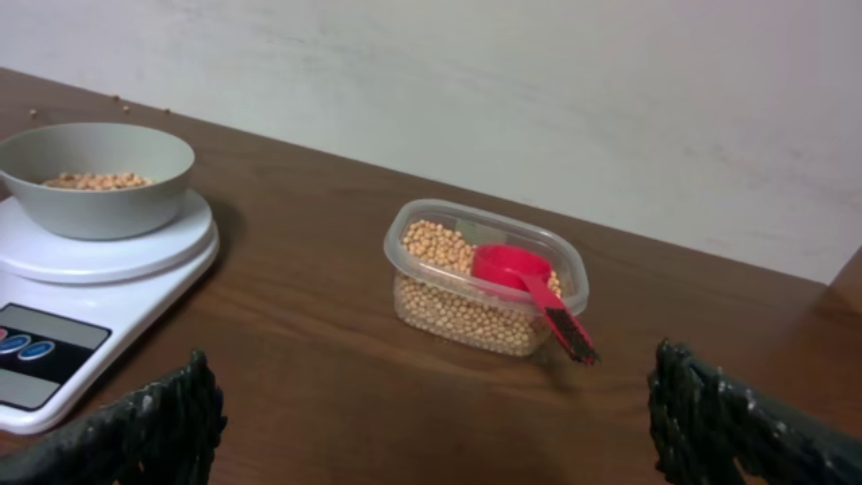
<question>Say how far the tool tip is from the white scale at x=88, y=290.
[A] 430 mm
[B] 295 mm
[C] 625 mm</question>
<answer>B</answer>
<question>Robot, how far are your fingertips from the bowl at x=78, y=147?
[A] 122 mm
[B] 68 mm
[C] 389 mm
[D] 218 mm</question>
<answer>C</answer>
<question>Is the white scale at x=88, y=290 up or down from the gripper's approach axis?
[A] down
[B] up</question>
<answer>A</answer>
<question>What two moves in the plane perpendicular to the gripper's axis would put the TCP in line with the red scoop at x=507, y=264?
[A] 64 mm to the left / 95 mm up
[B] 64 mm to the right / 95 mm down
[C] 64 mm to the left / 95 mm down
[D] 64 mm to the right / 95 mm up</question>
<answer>B</answer>
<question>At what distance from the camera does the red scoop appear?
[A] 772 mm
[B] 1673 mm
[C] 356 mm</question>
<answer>C</answer>
